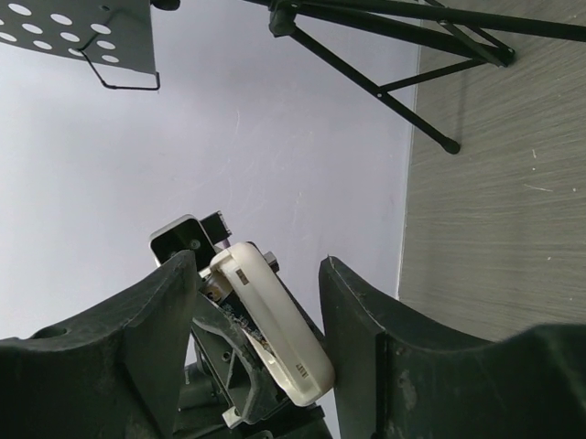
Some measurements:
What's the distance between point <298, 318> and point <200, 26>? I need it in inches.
About 27.3in, straight-line.
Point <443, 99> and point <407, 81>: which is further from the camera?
My answer is point <443, 99>.
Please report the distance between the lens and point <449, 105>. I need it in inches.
Point <449, 105> sits about 24.3in away.
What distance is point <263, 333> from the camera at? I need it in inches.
The camera is 4.6in from point <263, 333>.
